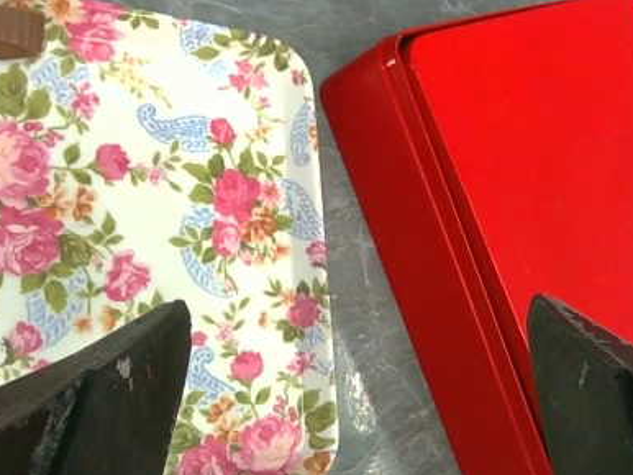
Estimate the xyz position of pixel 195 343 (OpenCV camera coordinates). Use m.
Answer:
(-0.052, 0.046, 0.284)

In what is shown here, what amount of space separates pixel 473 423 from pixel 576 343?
230 mm

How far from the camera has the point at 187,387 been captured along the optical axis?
280 mm

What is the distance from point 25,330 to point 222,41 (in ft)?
0.507

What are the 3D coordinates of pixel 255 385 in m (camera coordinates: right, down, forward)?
(-0.028, 0.067, 0.295)

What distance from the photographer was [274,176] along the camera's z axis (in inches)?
12.50

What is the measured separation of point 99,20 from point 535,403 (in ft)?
0.853

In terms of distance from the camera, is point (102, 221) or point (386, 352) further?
point (386, 352)

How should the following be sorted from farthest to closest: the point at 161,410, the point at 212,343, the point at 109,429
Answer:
the point at 212,343 > the point at 161,410 > the point at 109,429

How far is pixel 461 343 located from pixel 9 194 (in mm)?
211

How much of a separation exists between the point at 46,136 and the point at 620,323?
0.291 metres

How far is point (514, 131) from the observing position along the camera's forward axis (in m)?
0.308

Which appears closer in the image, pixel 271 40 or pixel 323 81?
pixel 271 40

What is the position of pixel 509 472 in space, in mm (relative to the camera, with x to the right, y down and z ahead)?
(97, 119, 317)

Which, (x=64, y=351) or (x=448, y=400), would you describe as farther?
(x=448, y=400)

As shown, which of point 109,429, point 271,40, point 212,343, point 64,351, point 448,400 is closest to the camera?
point 109,429

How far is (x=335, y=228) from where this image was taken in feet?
1.100

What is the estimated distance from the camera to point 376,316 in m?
0.339

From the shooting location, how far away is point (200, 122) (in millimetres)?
303

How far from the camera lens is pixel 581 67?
1.127 feet

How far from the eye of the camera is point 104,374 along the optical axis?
10.3 centimetres

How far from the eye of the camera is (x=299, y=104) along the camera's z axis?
32.0 centimetres

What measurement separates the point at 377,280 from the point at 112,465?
0.247m
